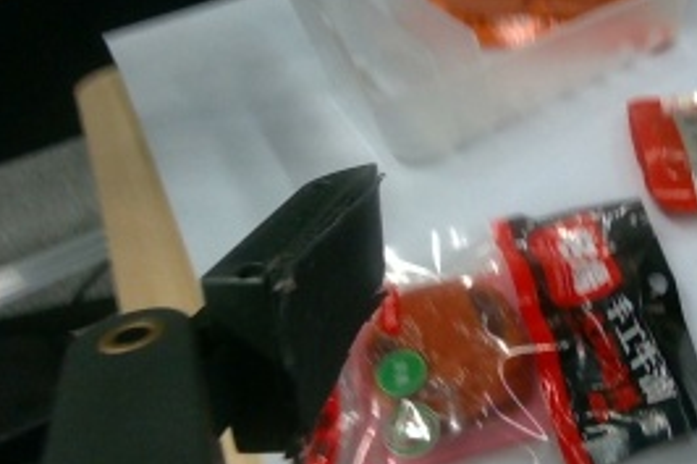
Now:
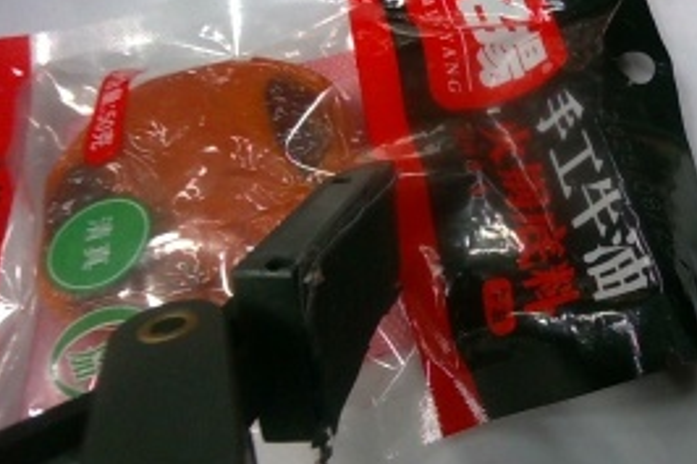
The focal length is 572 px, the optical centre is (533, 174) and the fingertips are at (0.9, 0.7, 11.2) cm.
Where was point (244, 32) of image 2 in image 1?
[443, 261]
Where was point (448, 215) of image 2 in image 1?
[567, 361]
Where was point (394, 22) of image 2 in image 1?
[526, 256]
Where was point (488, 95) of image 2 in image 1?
[580, 297]
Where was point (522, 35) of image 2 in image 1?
[595, 264]
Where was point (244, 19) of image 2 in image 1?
[441, 254]
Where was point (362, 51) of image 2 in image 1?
[512, 273]
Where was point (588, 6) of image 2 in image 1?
[629, 249]
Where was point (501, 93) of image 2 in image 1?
[587, 296]
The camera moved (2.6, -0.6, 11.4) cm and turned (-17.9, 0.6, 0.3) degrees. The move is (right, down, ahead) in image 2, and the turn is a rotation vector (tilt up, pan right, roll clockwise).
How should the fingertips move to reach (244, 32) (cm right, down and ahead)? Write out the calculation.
Same point in image 1: (443, 261)
Lens distortion: small
Without the rotation = (443, 261) rotated by (17.9, -0.6, -0.3) degrees = (437, 81)
Parallax in x = 437 - 244 = 193 px
Pixels from centre = 437 - 533 = -96 px
Depth = (focal length * move right - pixels from centre * move ahead) / parallax = (572 * 2.6 - (-96) * 11.4) / 193 = (1487.2 - (-1094.4)) / 193 = 2581.6 / 193 = 13.4 cm
Right of the camera = (x - centre x) * depth / focal length = (244 - 533) * 13.4 / 572 = -6.8 cm
Down from the camera = (y - centre y) * depth / focal length = (32 - 174) * 13.4 / 572 = -3.3 cm
From the fingertips = (right, down, depth) - fingertips = (-6.8, -3.3, 13.4) - (0.9, 0.7, 11.2) = (-7.7, -4.0, 2.2) cm
Would the fingertips close on that exact spot? no
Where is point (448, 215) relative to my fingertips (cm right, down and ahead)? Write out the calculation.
Same point in image 1: (567, 361)
Lens distortion: small
Without the rotation = (567, 361) rotated by (17.9, -0.6, -0.3) degrees = (560, 176)
Parallax in x = 560 - 448 = 112 px
Pixels from centre = 560 - 533 = 27 px
Depth = (focal length * move right - pixels from centre * move ahead) / parallax = (572 * 2.6 - 27 * 11.4) / 112 = (1487.2 - 307.8) / 112 = 1179.4 / 112 = 10.5 cm
Right of the camera = (x - centre x) * depth / focal length = (448 - 533) * 10.5 / 572 = -1.6 cm
Down from the camera = (y - centre y) * depth / focal length = (215 - 174) * 10.5 / 572 = 0.8 cm
From the fingertips = (right, down, depth) - fingertips = (-1.6, 0.8, 10.5) - (0.9, 0.7, 11.2) = (-2.5, 0.1, -0.7) cm
Would the fingertips close on that exact spot? maybe
